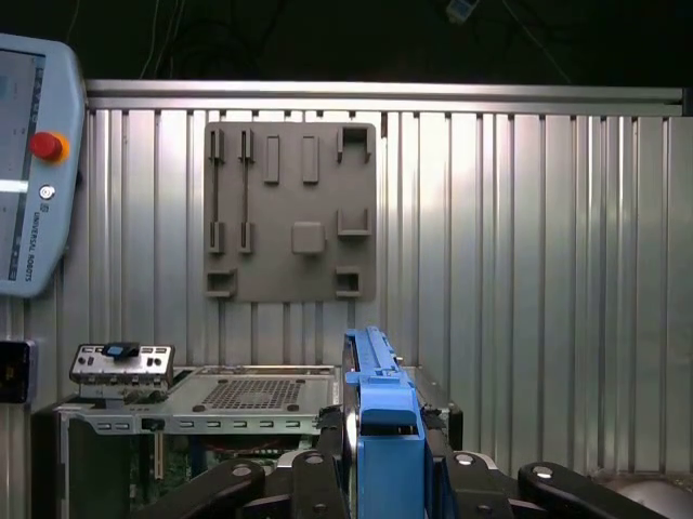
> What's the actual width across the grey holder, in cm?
Approx. 20.6 centimeters
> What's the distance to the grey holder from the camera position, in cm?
Approx. 51.9 centimeters
